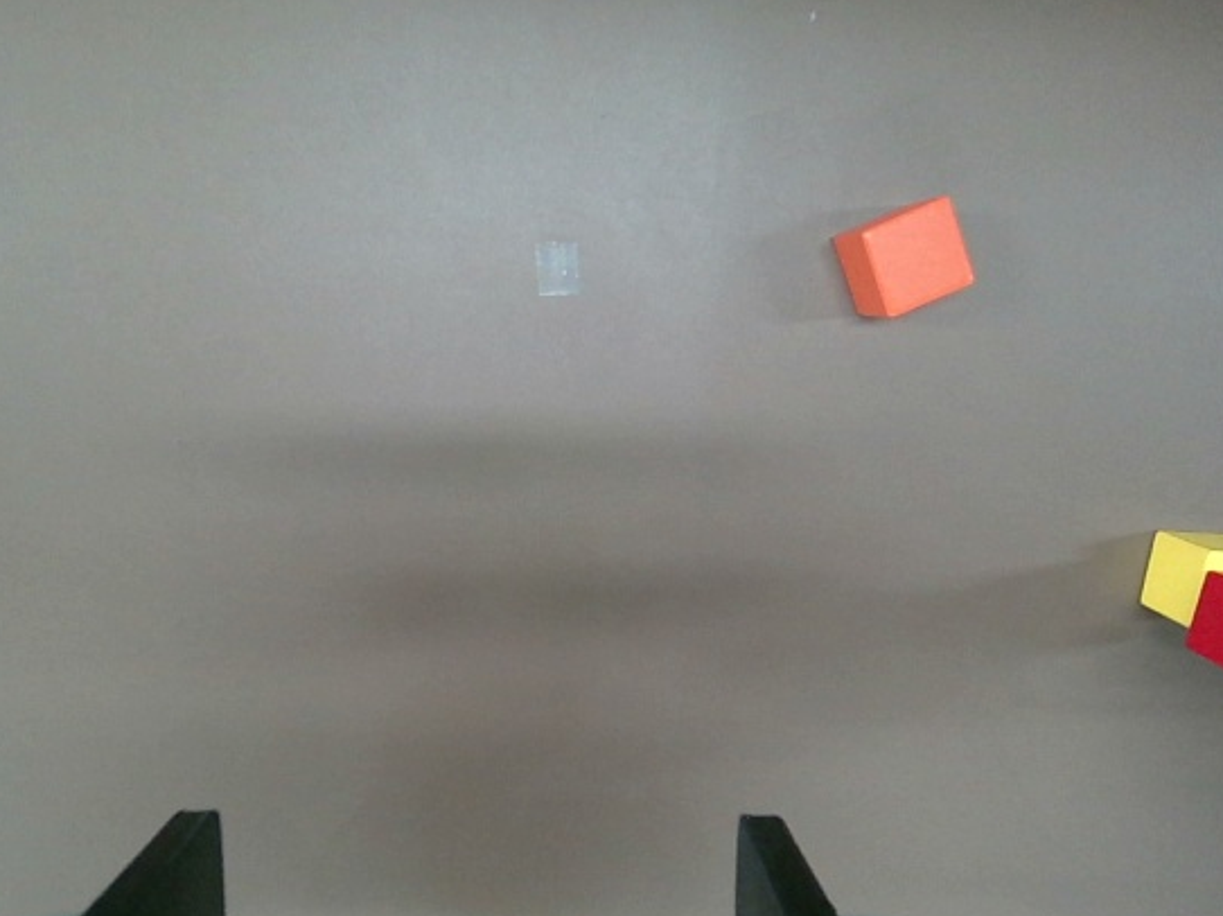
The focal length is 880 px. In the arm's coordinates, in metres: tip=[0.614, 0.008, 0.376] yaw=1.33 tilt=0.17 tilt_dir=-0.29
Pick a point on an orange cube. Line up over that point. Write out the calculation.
Orange cube: at (903, 258)
Going straight down, the gripper lands at: (523, 443)
Error right in the image ≈ 0.207 m
Error up in the image ≈ 0.104 m
Image right, in the arm's axes = (cos(yaw), sin(yaw)) = (cos(1.33), sin(1.33)) = (0.238, 0.971)
Image up, in the arm's axes = (-sin(yaw), cos(yaw)) = (-0.971, 0.238)
Move = error right * image right + error up * image up = 0.207 * (0.238, 0.971) + 0.104 * (-0.971, 0.238) = (-0.052, 0.226) m
Target = tip + move = (0.614, 0.008) + (-0.052, 0.226) = (0.562, 0.234) m
Length of the move = sqrt((-0.052)^2 + 0.226^2) = 0.232 m
Lined up to begin with (within 0.02 m)? 0.232 >= 0.02, so no
